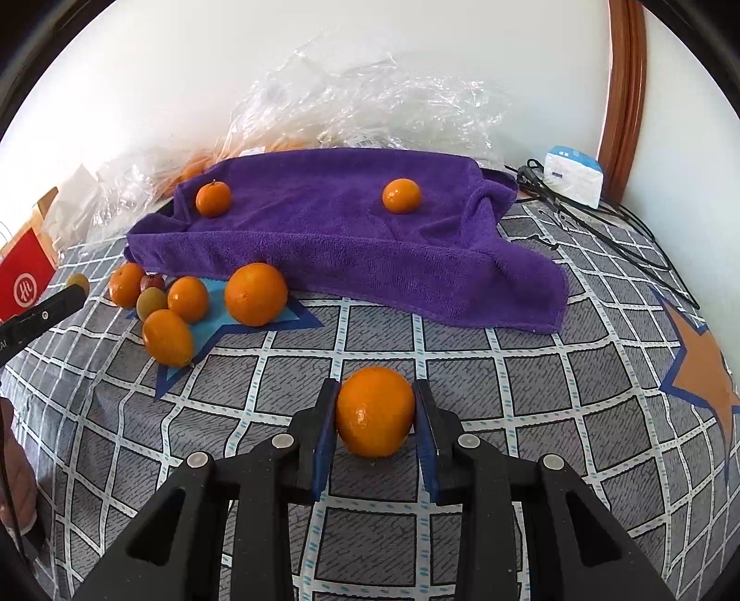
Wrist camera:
Prompt: Report x, y, z in m for the orange mandarin, relative to the camera, with axes x forward, y right, z down.
Response: (0.096, 0.000, 0.033)

